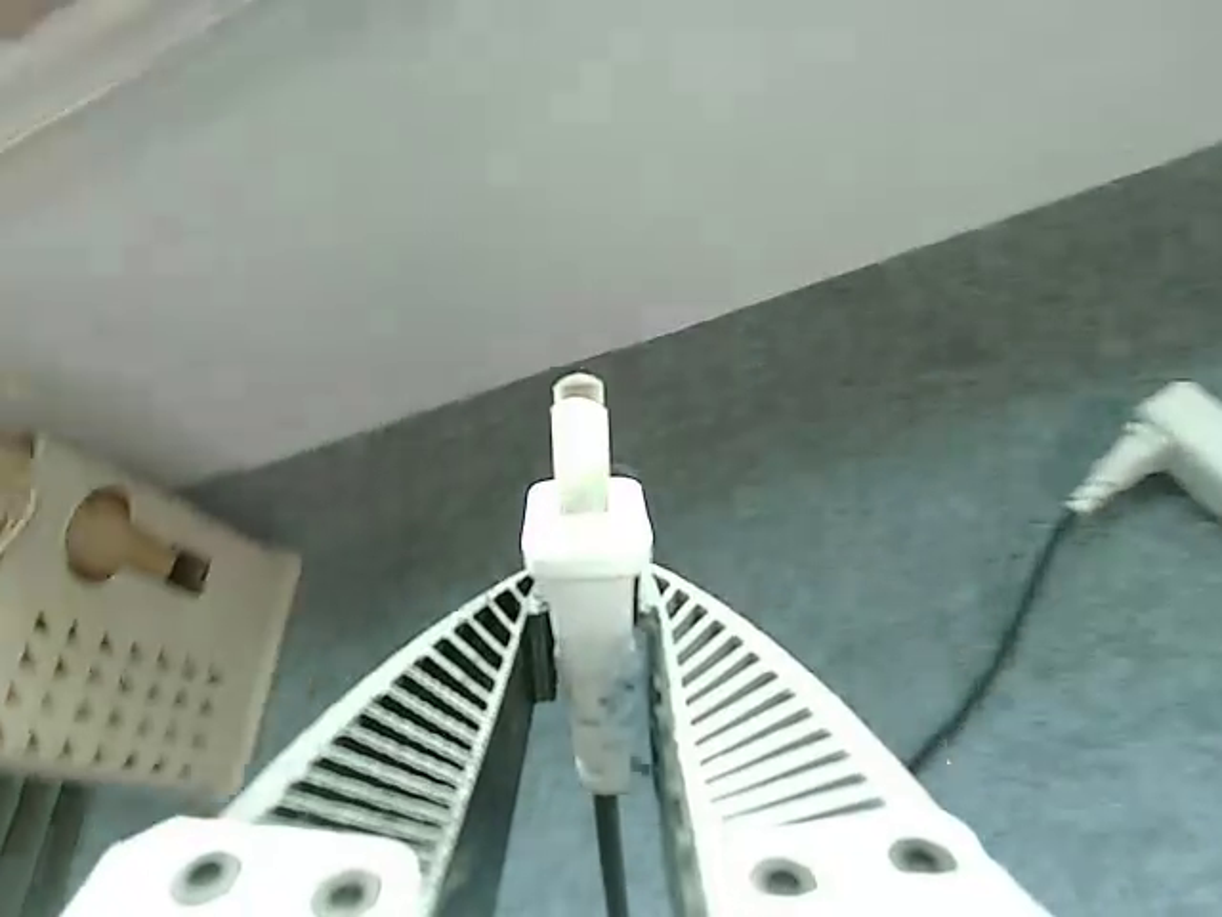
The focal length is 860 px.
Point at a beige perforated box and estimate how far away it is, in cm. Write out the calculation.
Position in the image: (115, 652)
Endpoints: (114, 781), (153, 487)
Span in pixels = √((153 − 114)² + (781 − 487)²) = 297 px
Physical span ≈ 13.1 cm
Depth = focal length × physical span ÷ span in pixels = 860 × 13.1 ÷ 297 = 37.9 cm
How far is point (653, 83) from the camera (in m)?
0.333
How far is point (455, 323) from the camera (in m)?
0.442
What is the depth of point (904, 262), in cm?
40.3
